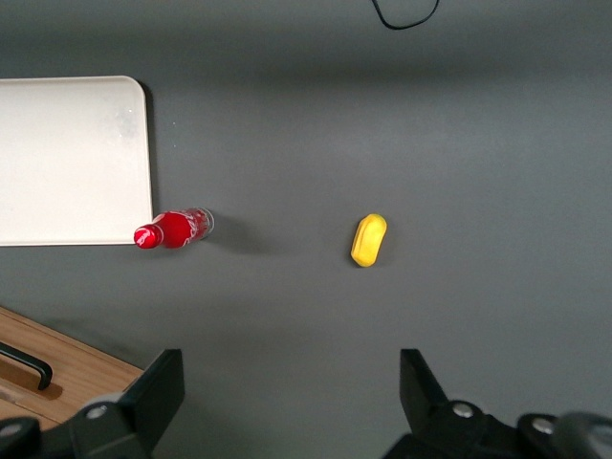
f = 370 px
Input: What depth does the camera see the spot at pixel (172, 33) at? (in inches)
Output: That's 22.9in.
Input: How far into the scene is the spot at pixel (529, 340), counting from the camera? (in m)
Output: 0.623m from the camera.
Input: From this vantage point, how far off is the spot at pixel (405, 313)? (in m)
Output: Its depth is about 0.620m.
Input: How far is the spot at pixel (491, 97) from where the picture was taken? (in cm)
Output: I'd say 58.6cm.
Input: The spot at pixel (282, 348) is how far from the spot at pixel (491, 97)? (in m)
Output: I get 0.537m.
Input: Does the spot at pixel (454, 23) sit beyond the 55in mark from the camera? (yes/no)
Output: no
